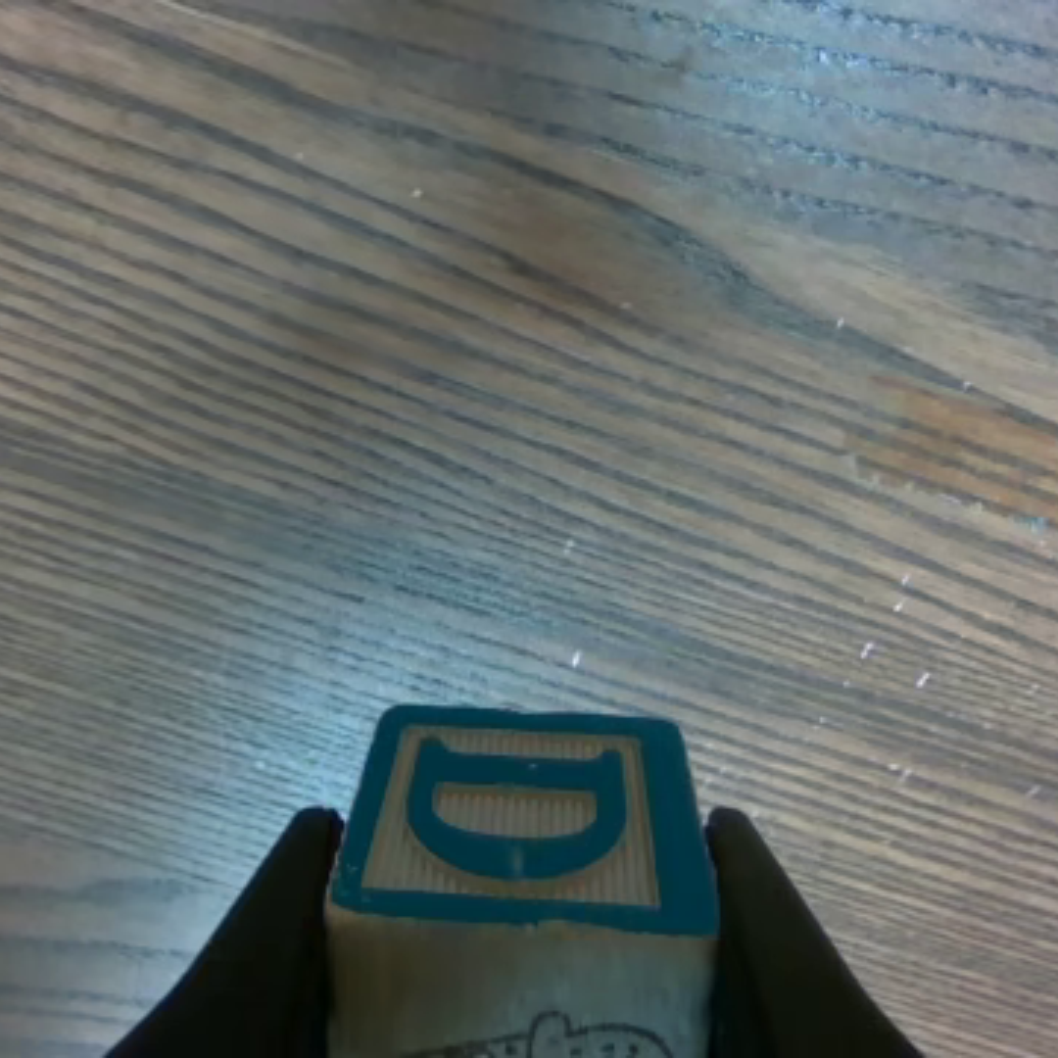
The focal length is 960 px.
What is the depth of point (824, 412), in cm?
16.1
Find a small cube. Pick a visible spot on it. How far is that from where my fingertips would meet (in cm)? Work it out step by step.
Where the fingertips would meet: at (485, 868), depth ≈ 9.5 cm
Small cube: at (521, 891), depth ≈ 7.3 cm
Ahead = object depth - fingertip depth = 7.3 - 9.5 = -2.2 cm
Right of the fingertips ≈ 0.3 cm
Down from the fingertips ≈ -0.6 cm
Total distance = sqrt(ahead^2 + right^2 + down^2) = sqrt((-2.2)^2 + 0.3^2 + (-0.6)^2) = 2.3 cm
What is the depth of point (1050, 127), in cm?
14.3
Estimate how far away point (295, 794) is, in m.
0.195
